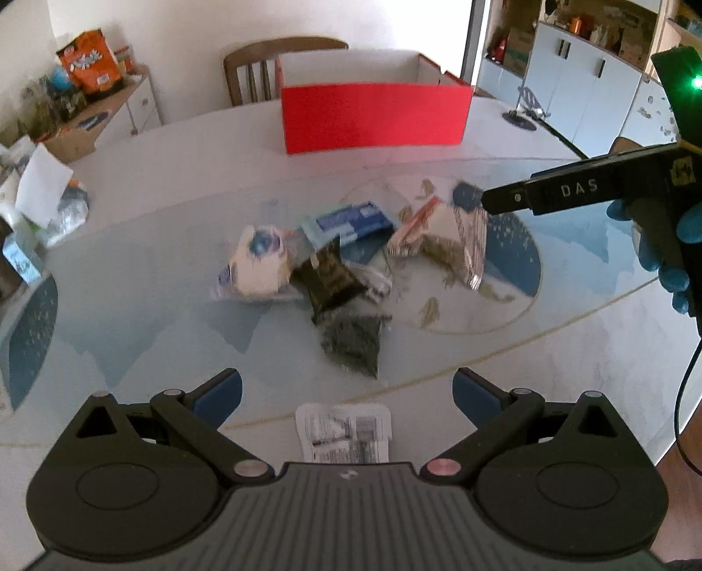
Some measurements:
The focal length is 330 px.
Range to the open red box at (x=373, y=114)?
~41.1 centimetres

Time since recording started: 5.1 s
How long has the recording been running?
5.1 s

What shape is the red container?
A rectangular box

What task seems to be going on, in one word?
Packing

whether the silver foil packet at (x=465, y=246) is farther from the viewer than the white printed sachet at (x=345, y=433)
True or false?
True

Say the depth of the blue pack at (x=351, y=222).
~33.8 centimetres

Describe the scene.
Several small packets lie on a light patterned table, with an open red box standing behind them. A black gripper is in the foreground, and another black device held by a blue-gloved hand reaches in from the right. A wooden chair and white cabinets are in the background.

